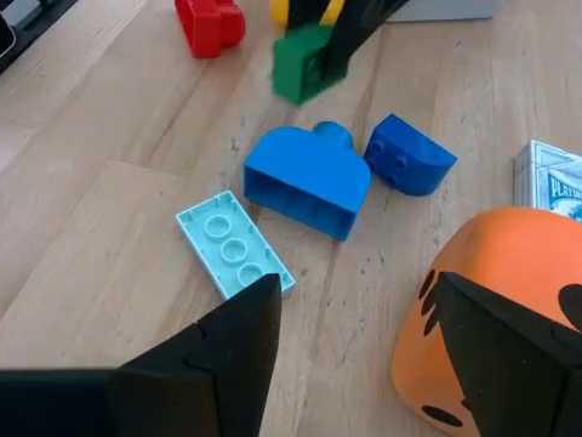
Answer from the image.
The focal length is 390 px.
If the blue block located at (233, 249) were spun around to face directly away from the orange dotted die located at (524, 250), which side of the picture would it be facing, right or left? Left
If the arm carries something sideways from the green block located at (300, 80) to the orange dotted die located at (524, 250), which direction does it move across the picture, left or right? Right
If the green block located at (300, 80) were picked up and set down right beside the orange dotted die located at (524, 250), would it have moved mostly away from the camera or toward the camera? Toward the camera
